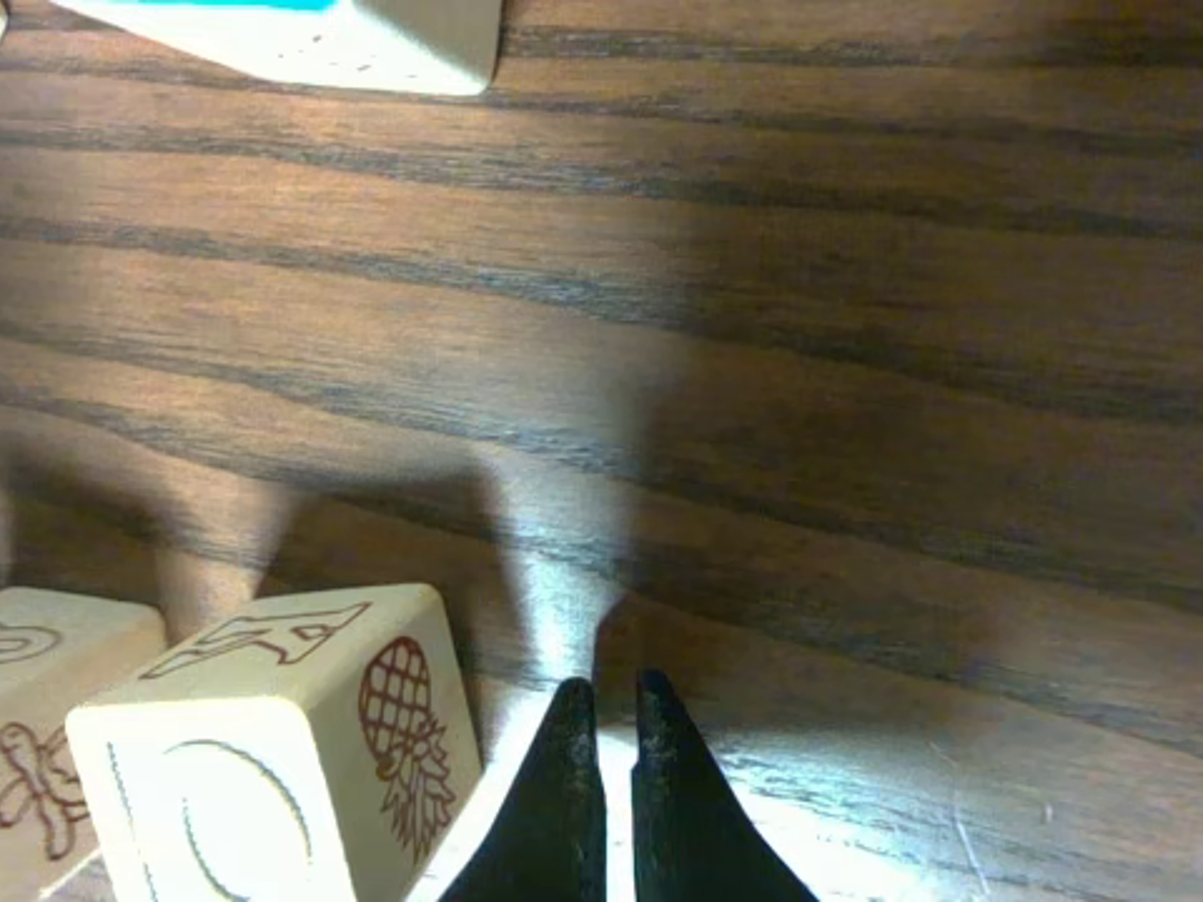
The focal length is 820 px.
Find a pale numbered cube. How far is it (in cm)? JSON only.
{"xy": [279, 760], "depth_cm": 7.7}
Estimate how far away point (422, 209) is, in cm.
9.4
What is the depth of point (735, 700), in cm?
9.6
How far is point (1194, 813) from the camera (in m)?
0.085
